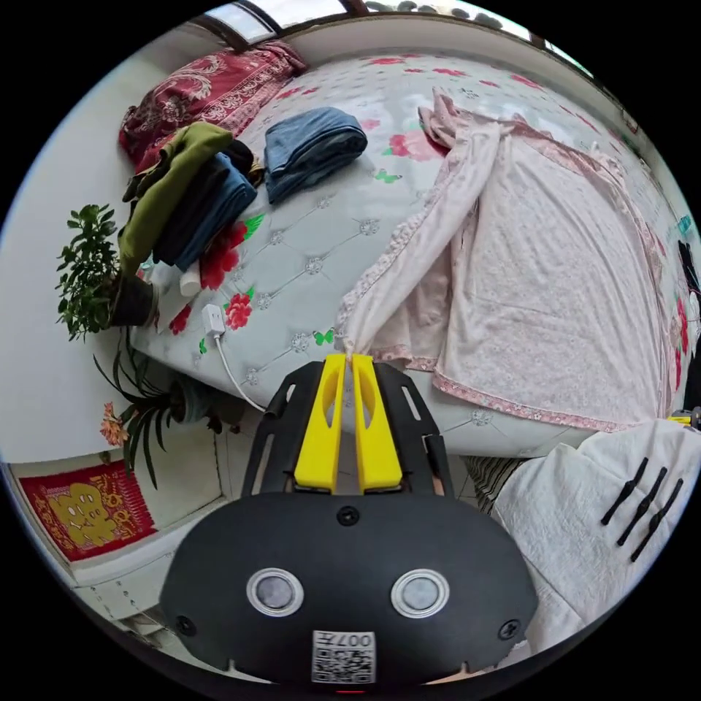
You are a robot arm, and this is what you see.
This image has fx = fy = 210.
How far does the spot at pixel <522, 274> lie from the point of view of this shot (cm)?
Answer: About 21.1 centimeters.
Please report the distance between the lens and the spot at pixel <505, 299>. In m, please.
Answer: Estimated at 0.220 meters.
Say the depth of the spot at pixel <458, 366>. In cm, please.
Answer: I'd estimate 23.8 centimeters.
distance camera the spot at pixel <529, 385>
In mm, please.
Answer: Approximately 214 millimeters.
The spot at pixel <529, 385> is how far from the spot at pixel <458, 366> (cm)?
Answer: 11.0 centimeters
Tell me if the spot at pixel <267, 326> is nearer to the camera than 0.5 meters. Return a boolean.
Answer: true
